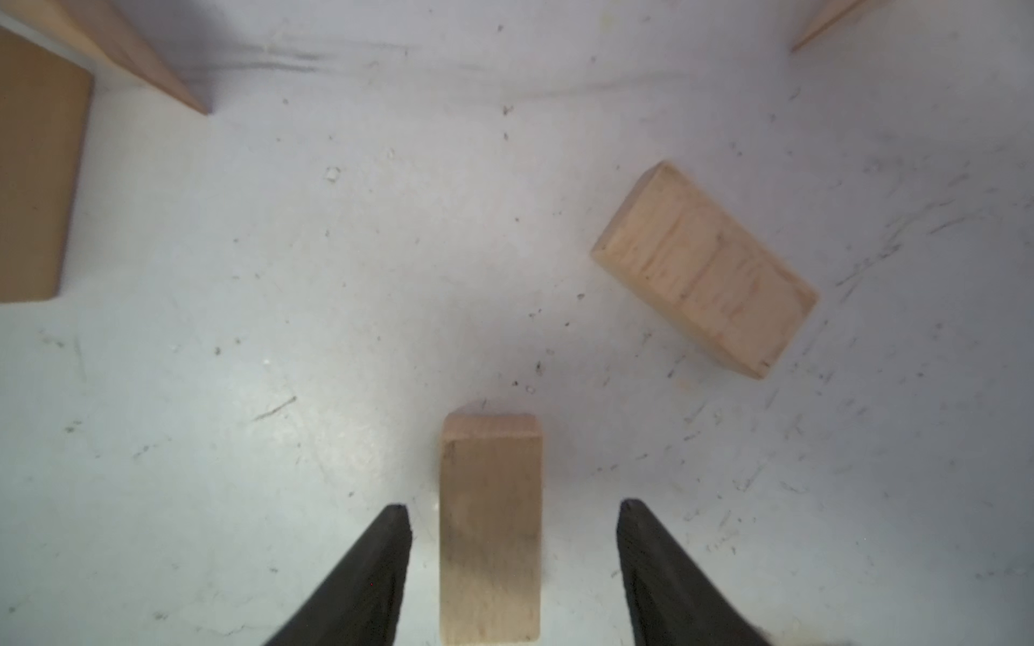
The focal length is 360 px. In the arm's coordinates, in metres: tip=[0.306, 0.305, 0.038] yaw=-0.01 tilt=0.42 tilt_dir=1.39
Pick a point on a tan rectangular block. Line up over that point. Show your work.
Tan rectangular block: at (490, 459)
Spot straight below the gripper: (512, 517)
Offset right in the image ≈ -0.005 m
Offset up in the image ≈ 0.015 m
Image right, in the arm's axes = (cos(yaw), sin(yaw)) = (cos(-0.01), sin(-0.01)) = (1.000, -0.010)
Image up, in the arm's axes = (-sin(yaw), cos(yaw)) = (0.010, 1.000)
Move = offset right * image right + offset up * image up = -0.005 * (1.000, -0.010) + 0.015 * (0.010, 1.000) = (-0.005, 0.015) m
New position = tip + move = (0.306, 0.305) + (-0.005, 0.015) = (0.301, 0.320) m
Distance to move = sqrt((-0.005)^2 + 0.015^2) = 0.016 m
Lined up to begin with (within 0.02 m)? 0.016 < 0.02, so yes
